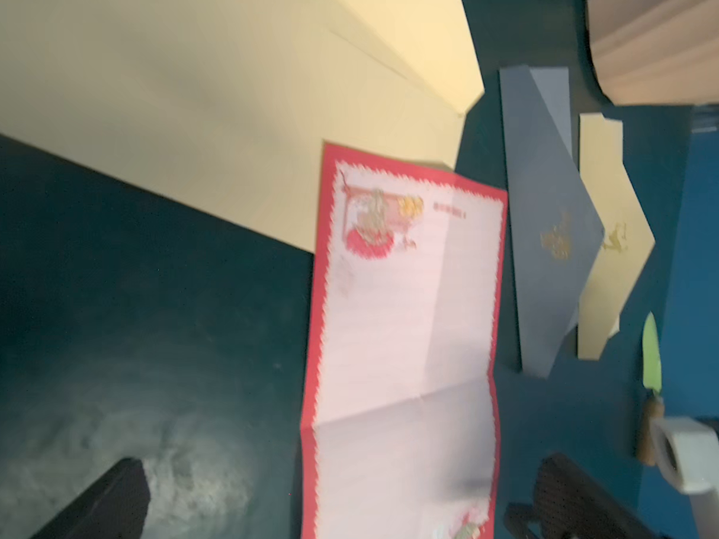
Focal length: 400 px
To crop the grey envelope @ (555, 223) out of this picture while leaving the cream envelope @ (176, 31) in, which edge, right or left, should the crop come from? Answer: right
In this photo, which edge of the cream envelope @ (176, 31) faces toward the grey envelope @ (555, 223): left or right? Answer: right
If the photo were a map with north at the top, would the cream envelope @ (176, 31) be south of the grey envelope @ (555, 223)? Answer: no
